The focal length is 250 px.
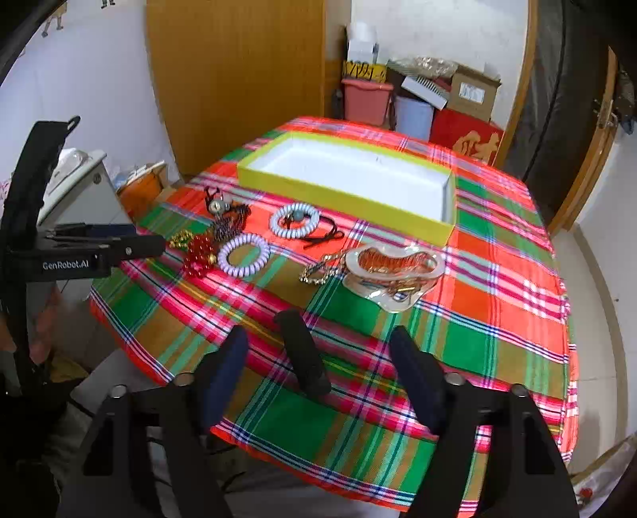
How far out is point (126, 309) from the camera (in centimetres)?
19.4

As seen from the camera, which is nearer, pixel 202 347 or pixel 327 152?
pixel 202 347

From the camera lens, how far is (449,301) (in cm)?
20.8

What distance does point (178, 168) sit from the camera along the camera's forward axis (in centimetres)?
111.7

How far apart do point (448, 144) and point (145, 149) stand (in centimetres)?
150.8

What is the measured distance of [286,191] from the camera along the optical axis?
0.957 ft

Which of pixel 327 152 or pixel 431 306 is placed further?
pixel 327 152

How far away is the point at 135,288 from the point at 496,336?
0.373m

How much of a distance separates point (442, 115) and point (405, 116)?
199 millimetres

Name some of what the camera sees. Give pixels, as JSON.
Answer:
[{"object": "box", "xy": [342, 191]}]

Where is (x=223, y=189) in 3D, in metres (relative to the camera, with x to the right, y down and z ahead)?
(-0.133, -0.111, 0.318)

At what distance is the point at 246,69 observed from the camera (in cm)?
65.6

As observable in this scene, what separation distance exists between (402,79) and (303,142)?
32.85 inches

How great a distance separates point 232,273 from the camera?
0.224 metres

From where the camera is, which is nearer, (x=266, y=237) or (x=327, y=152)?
(x=266, y=237)

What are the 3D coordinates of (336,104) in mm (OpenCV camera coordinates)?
(80, -673, 853)

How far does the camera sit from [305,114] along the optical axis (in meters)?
0.781

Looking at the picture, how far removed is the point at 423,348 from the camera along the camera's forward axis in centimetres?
18.1
